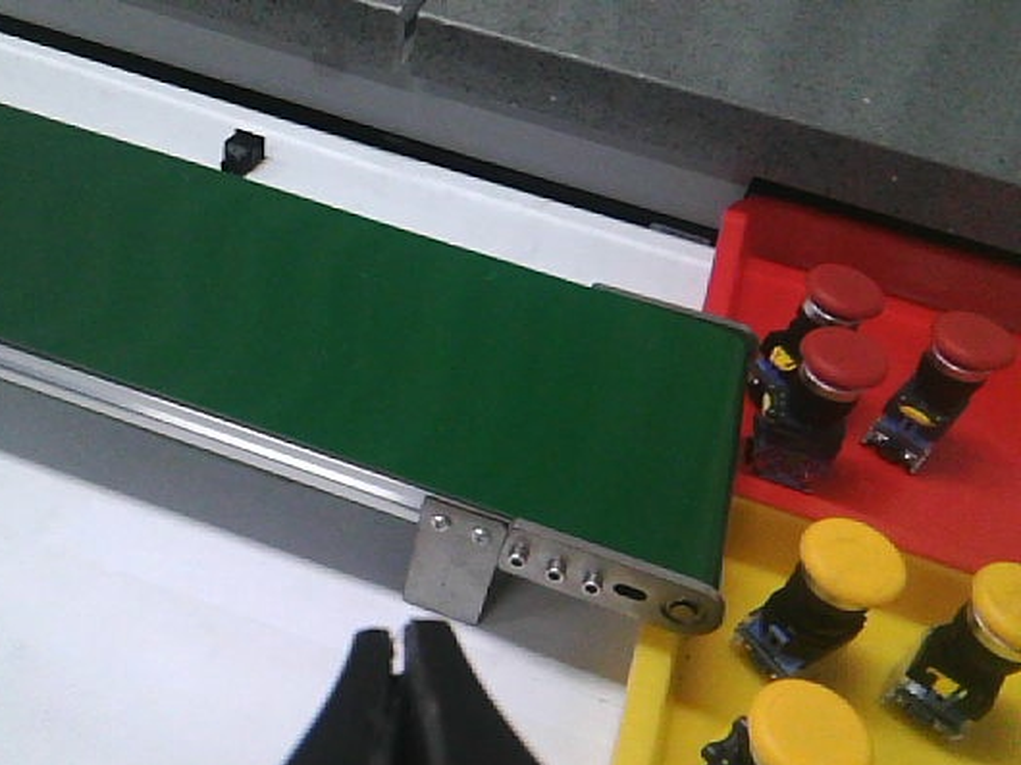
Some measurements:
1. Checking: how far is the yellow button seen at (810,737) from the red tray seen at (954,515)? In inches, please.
9.0 inches
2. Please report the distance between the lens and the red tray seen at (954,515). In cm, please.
46.3 centimeters
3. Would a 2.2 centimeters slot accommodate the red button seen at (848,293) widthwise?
No
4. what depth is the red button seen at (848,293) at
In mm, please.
447 millimeters
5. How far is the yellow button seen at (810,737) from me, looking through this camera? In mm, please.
292 millimeters
